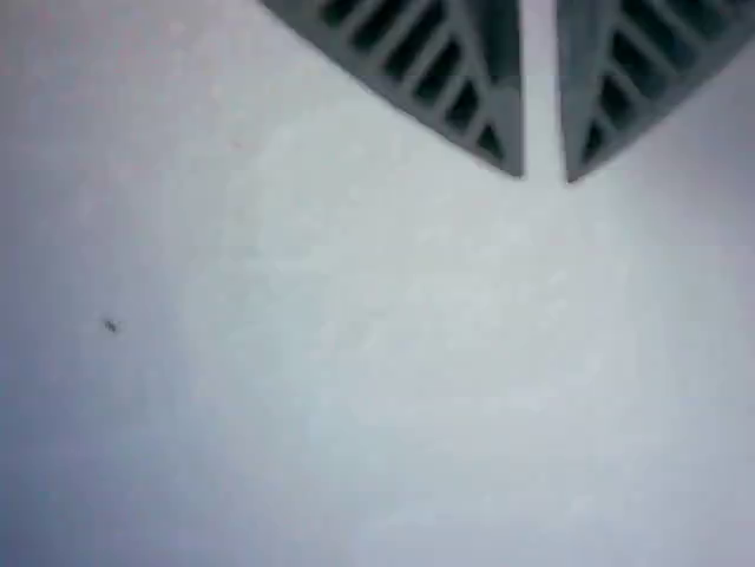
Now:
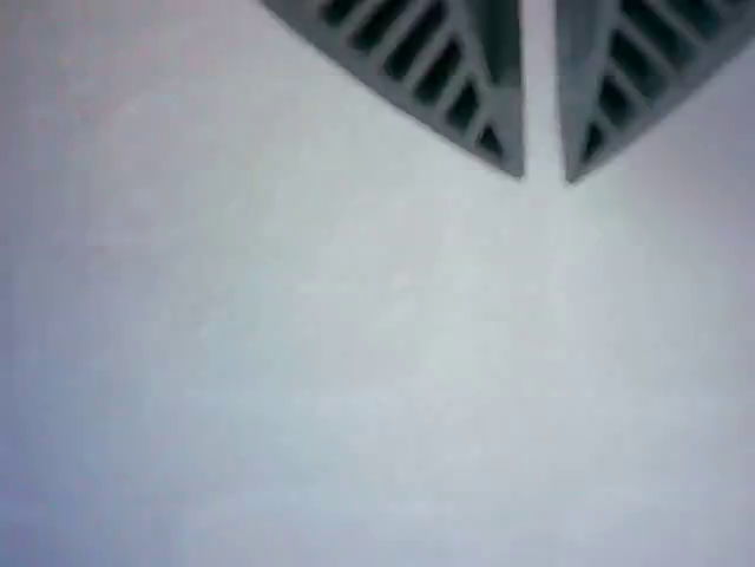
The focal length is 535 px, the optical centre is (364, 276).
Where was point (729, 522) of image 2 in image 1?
[678, 479]
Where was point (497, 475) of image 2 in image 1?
[445, 458]
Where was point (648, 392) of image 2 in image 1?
[587, 360]
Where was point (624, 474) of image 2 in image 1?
[570, 442]
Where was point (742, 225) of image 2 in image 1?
[668, 186]
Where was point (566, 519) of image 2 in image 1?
[517, 493]
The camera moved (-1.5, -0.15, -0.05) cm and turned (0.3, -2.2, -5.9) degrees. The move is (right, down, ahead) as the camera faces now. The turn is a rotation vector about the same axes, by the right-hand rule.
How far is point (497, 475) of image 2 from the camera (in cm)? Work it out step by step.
Match in image 1: (445, 458)
Lens distortion: small
Corrected for the turn = (445, 458) rotated by (-0.3, 2.2, 5.9) degrees = (447, 471)
Shift in x = 447 - 497 = -50 px
Pixels from centre = 447 - 364 = 83 px
Depth = (focal length * move right - pixels from centre * move ahead) / shift = (535 * (-1.5) - 83 * (-0.05)) / (-50) = (-802.5 - (-4.15)) / (-50) = -798.35 / (-50) = 16.0 cm
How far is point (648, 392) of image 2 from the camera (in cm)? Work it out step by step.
Match in image 1: (587, 360)
Lens distortion: small
Corrected for the turn = (587, 360) rotated by (-0.3, 2.2, 5.9) degrees = (601, 388)
Shift in x = 601 - 648 = -47 px
Pixels from centre = 601 - 364 = 237 px
Depth = (focal length * move right - pixels from centre * move ahead) / shift = (535 * (-1.5) - 237 * (-0.05)) / (-47) = (-802.5 - (-11.85)) / (-47) = -790.65 / (-47) = 16.8 cm
